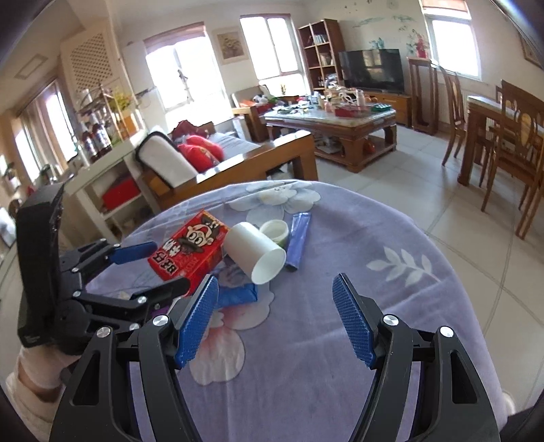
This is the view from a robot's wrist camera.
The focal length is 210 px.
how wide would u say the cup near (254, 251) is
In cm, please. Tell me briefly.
The true width of the cup near (254, 251) is 4 centimeters.
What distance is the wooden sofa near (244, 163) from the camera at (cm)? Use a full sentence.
Looking through the camera, the wooden sofa near (244, 163) is about 93 centimeters away.
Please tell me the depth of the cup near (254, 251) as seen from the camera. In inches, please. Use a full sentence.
The range from the camera to the cup near (254, 251) is 7 inches.
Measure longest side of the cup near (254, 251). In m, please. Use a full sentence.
In the real world, the longest dimension of the cup near (254, 251) is about 0.06 meters.
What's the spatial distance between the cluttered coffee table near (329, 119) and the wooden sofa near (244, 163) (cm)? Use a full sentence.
Measured in 3D, the distance from the cluttered coffee table near (329, 119) to the wooden sofa near (244, 163) is 106 centimeters.
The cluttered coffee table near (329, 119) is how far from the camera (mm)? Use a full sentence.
In this image, the depth of the cluttered coffee table near (329, 119) is roughly 1553 millimeters.
